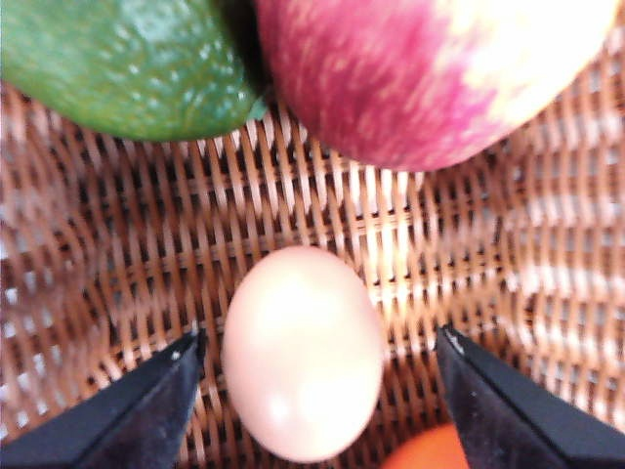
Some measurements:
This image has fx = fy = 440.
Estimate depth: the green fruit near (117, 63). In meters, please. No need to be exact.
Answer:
Close to 0.09m.
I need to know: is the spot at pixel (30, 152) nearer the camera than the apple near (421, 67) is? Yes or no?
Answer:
No
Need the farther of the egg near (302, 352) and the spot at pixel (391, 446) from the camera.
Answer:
The farther one is the spot at pixel (391, 446).
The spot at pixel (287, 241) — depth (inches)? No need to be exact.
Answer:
It's about 6in away.
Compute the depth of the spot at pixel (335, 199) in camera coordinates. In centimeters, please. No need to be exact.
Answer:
That's 14cm.
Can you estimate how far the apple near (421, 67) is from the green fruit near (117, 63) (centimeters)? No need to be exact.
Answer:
About 6cm apart.
